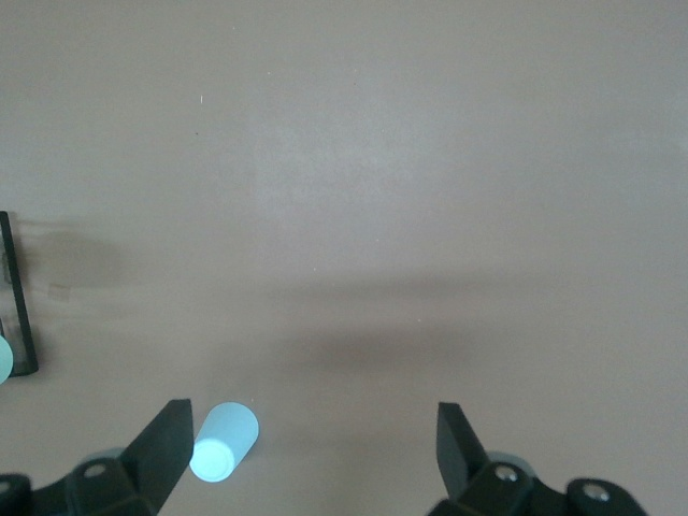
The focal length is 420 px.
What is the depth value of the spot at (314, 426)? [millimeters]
579 millimeters
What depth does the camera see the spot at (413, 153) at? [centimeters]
53.1 centimeters
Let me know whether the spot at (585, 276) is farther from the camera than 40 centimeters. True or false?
true
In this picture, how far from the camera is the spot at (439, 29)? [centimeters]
51.3 centimeters
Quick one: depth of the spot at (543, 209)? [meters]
0.534 meters
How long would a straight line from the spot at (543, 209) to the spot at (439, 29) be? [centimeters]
26.2 centimeters
